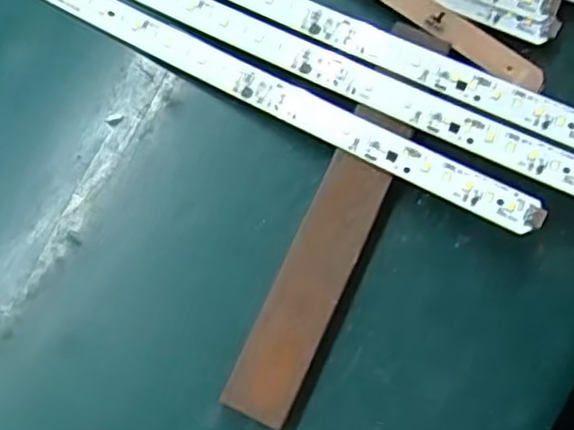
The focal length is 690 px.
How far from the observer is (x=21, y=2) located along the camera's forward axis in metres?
0.351

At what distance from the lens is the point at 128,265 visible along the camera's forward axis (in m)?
0.325

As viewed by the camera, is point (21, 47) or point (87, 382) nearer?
point (87, 382)

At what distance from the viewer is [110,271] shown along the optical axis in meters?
0.323

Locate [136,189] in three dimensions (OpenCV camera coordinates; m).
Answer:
(-0.073, -0.012, 0.332)

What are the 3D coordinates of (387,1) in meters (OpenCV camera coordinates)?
(0.051, -0.109, 0.347)

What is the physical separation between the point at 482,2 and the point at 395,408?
0.659ft

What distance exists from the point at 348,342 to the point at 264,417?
0.052 m

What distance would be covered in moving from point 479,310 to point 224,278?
0.118 m

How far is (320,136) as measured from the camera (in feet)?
1.068

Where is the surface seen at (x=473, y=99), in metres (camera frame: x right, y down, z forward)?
(0.086, -0.054, 0.321)

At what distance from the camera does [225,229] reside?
0.329 m

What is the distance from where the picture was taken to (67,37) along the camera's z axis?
0.348 m

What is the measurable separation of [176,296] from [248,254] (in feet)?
0.127

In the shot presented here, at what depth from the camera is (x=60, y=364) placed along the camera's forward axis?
0.314 m

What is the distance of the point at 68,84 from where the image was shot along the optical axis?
1.128 feet

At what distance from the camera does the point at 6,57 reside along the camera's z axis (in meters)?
0.344

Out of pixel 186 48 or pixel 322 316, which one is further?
pixel 186 48

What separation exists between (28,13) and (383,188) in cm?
20.4

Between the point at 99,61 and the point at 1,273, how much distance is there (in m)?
0.114
